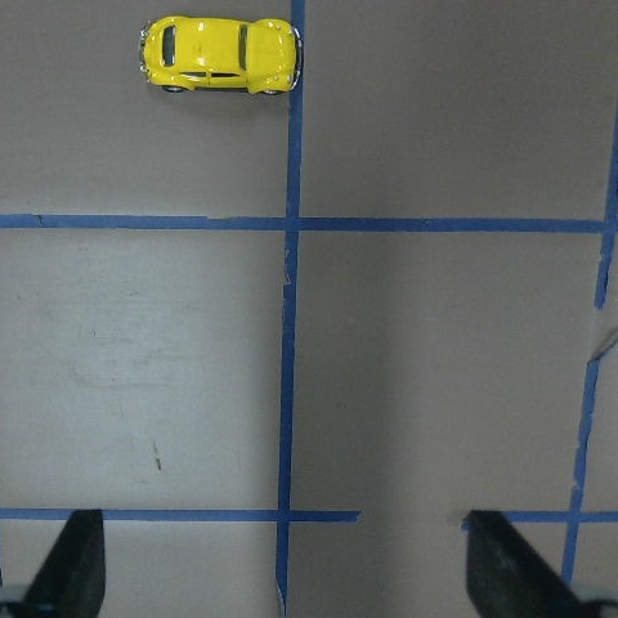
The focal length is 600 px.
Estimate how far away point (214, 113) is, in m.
0.440
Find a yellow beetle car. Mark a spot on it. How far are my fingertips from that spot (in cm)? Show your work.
Where the fingertips would meet: at (281, 525), depth ~ 16.0 cm
Yellow beetle car: at (187, 52), depth ~ 40.1 cm
Forward = object depth - fingertip depth = 40.1 - 16.0 = 24.1 cm
Right of the fingertips ~ -4.5 cm
Down from the fingertips ~ -23.1 cm
Distance = sqrt(forward**2 + right**2 + down**2) = sqrt(24.1**2 + (-4.5)**2 + (-23.1)**2) = 33.7 cm
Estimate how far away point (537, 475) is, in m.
0.488
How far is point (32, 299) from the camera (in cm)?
46.3
